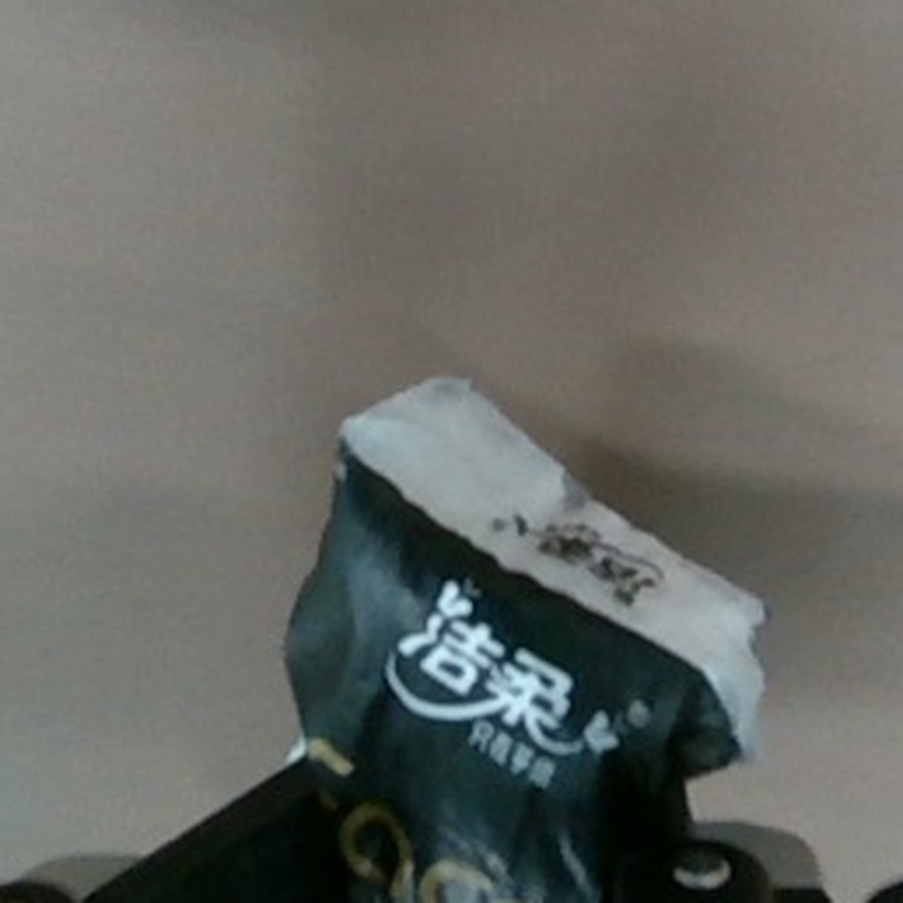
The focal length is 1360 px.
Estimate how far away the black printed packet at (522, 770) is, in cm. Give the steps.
Actual size ≈ 3.8 cm
Endpoints: (299, 708), (677, 813)
Apparent size = √((677 − 299)² + (813 − 708)²) = 392 px
Depth = focal length × actual size ÷ apparent size = 1360 × 3.8 ÷ 392 = 13.2 cm
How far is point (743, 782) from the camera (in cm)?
18.4
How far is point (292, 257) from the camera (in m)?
0.172
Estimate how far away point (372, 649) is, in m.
0.129
